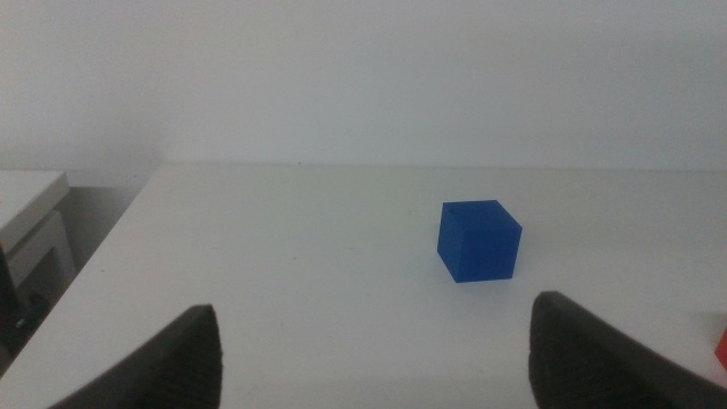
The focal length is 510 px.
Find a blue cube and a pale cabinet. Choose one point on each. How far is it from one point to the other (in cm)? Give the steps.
Blue cube: pixel (479, 240), depth ≈ 42.2 cm
Pale cabinet: pixel (28, 216), depth ≈ 55.8 cm
Gap in the image plane ≈ 45.7 cm
Depth gap = 55.8 - 42.2 = 13.6 cm
Straight-line distance = √(gap in the image plane² + depth gap²) = √(45.7² + 13.6²) = 47.7 cm
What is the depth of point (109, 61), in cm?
59.9
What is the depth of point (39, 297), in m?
0.509
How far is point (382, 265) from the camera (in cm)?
47.0
